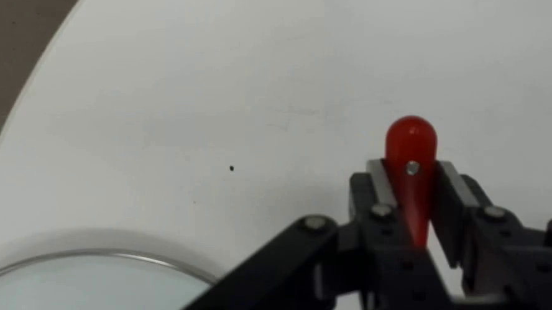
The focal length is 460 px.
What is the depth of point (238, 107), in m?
0.250
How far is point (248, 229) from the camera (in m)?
0.267
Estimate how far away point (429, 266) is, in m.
0.098
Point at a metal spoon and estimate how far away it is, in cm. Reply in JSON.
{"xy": [411, 144], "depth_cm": 15.7}
